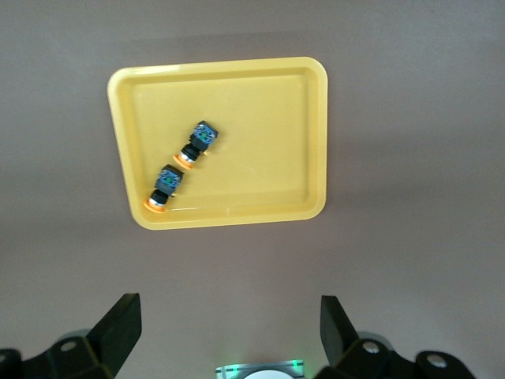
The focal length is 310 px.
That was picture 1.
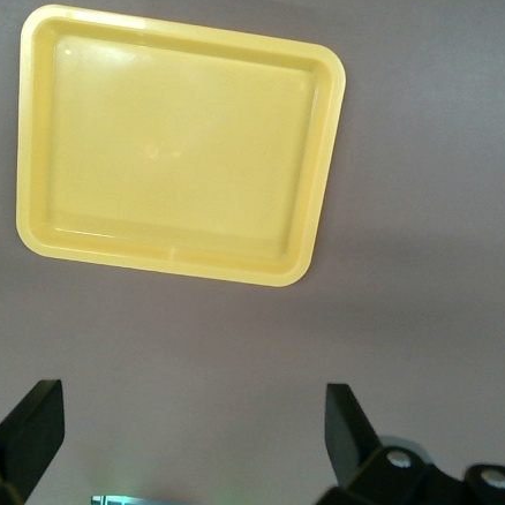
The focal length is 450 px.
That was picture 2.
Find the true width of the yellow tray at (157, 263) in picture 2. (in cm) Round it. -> 34 cm
